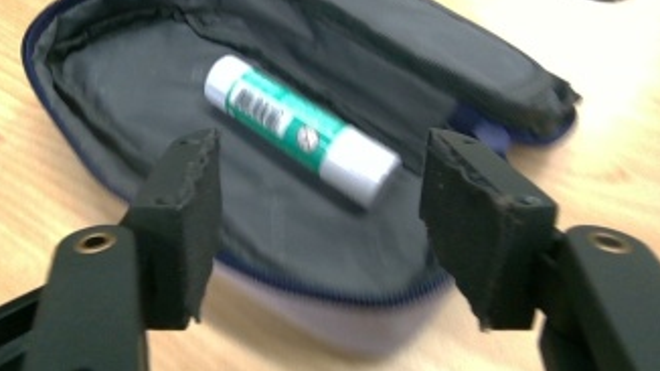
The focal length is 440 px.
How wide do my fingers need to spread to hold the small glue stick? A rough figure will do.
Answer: 1 inch
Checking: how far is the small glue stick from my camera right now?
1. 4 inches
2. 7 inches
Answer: 2.
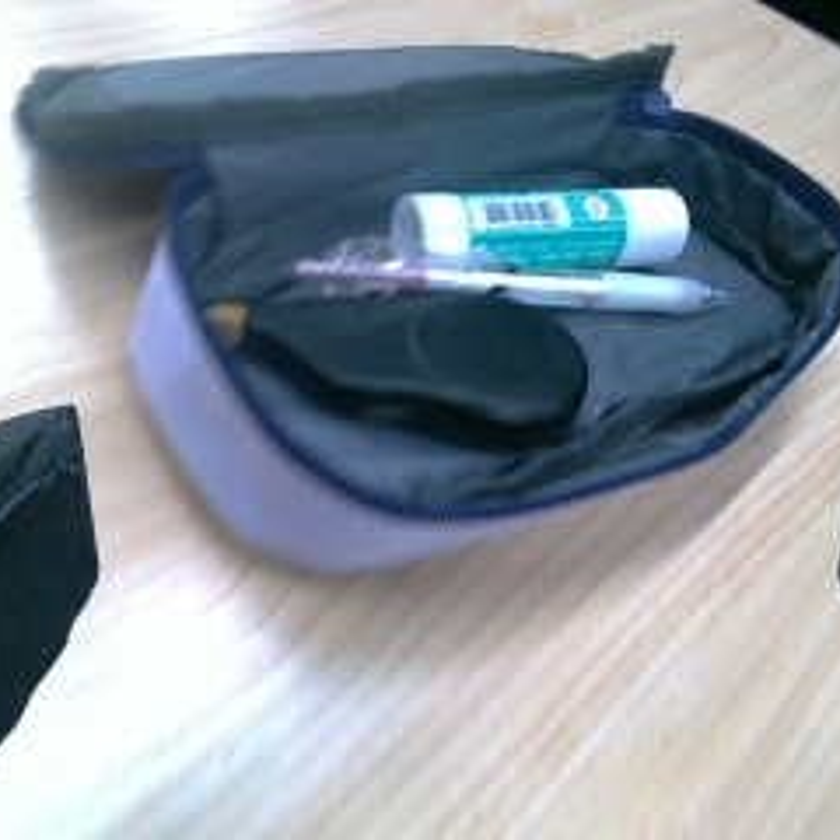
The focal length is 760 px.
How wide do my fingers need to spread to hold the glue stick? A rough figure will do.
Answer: 1 inch
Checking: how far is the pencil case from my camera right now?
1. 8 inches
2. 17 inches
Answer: 1.
